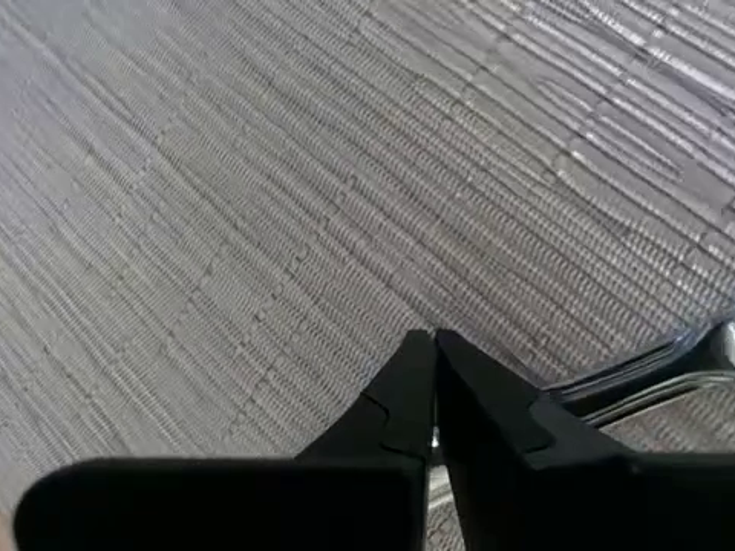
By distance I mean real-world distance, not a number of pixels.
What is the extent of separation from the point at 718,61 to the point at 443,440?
0.282ft

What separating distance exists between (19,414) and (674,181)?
0.662 feet

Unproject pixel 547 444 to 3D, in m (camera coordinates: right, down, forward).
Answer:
(0.022, 0.021, 0.059)

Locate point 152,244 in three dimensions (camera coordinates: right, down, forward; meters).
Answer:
(-0.060, -0.009, 0.144)

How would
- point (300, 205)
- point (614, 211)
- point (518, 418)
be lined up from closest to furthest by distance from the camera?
point (518, 418)
point (614, 211)
point (300, 205)

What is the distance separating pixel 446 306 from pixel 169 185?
0.278ft

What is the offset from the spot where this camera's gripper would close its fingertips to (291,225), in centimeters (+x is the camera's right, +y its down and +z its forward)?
(-3.6, -3.1, 1.7)

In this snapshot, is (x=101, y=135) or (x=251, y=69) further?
(x=101, y=135)

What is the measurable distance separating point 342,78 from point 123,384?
10.8 centimetres

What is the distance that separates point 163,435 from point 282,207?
0.075 metres

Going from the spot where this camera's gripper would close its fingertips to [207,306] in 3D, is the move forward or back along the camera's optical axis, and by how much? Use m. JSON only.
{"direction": "forward", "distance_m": 0.028}

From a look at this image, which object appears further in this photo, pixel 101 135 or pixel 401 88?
pixel 101 135

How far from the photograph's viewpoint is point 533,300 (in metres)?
0.101

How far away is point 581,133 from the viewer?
9.6 cm

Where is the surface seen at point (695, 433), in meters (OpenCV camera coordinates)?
(0.062, 0.030, 0.090)

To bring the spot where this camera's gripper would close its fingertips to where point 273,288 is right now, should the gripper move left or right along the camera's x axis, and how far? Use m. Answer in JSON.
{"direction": "left", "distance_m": 0.041}

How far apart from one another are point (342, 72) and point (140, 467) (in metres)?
0.102

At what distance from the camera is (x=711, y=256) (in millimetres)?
87

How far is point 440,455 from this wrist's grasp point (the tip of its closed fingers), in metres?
0.021

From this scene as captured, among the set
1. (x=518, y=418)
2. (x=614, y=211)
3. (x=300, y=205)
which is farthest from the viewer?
(x=300, y=205)

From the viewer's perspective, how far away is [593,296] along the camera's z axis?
0.096m

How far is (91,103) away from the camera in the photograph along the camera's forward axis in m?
0.152

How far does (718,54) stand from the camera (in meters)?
0.086

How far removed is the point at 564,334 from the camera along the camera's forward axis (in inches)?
3.89

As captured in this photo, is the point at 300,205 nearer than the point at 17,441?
Yes

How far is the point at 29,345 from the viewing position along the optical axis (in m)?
0.168

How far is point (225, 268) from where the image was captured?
0.134m
